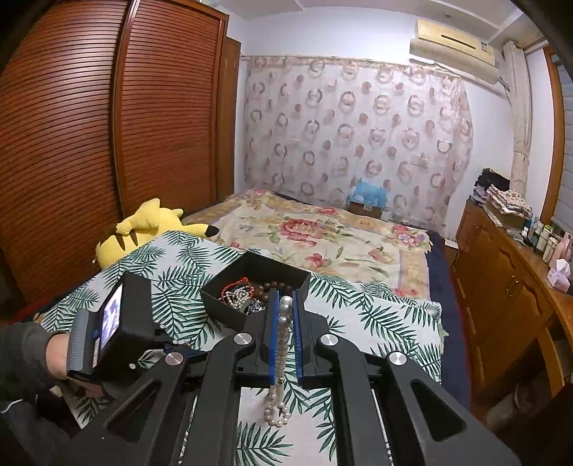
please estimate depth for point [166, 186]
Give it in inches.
Approximately 43.0 inches.

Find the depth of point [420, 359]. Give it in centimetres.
Approximately 26.0 centimetres.

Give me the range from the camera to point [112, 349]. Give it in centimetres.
Approximately 11.5 centimetres.

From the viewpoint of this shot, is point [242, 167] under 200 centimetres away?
No.

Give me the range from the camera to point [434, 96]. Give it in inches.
Approximately 51.1 inches.

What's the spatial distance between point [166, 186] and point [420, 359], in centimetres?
Approximately 130.9 centimetres.

